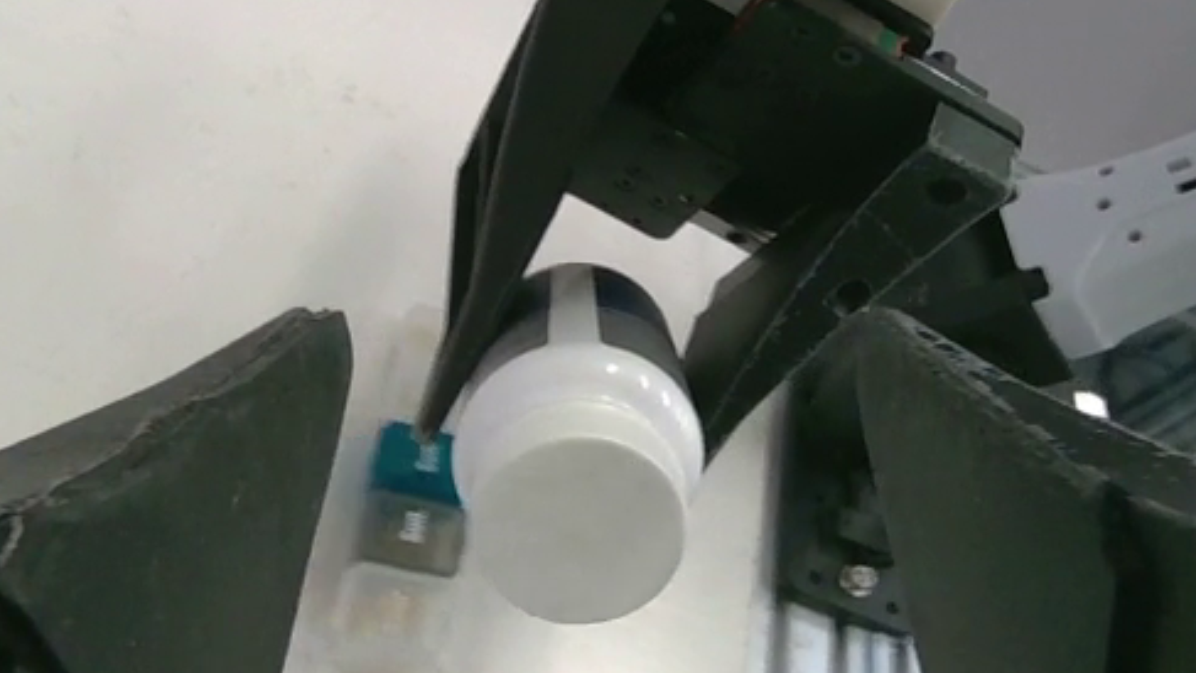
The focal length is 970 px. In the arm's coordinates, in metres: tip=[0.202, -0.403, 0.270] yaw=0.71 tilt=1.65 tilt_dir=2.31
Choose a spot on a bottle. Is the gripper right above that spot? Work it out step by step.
Bottle: at (578, 435)
Spot straight below the gripper: (538, 423)
Offset right in the picture ≈ 0.006 m
Offset up in the picture ≈ -0.002 m
Picture right, in the arm's axes = (cos(yaw), sin(yaw)) = (cos(0.71), sin(0.71)) = (0.758, 0.652)
Picture up, in the arm's axes = (-sin(yaw), cos(yaw)) = (-0.652, 0.758)
Move = offset right · picture right + offset up · picture up = 0.006 · (0.758, 0.652) + (-0.002) · (-0.652, 0.758) = (0.006, 0.002) m
New position = tip + move = (0.202, -0.403) + (0.006, 0.002) = (0.208, -0.401) m
Length of the move = √(0.006² + 0.002²) = 0.006 m
Lined up (within 0.02 m)? 0.006 < 0.02, so yes
